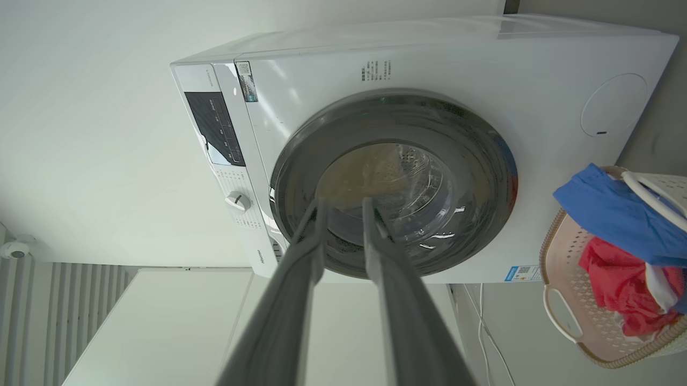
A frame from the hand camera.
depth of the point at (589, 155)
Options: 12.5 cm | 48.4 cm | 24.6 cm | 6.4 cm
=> 48.4 cm
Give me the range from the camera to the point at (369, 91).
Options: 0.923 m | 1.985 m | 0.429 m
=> 0.429 m
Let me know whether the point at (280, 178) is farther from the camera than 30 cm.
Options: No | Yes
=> Yes
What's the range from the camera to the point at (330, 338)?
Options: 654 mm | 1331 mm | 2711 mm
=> 1331 mm
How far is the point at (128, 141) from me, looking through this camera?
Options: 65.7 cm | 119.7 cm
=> 119.7 cm
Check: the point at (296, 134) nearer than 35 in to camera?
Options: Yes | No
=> Yes
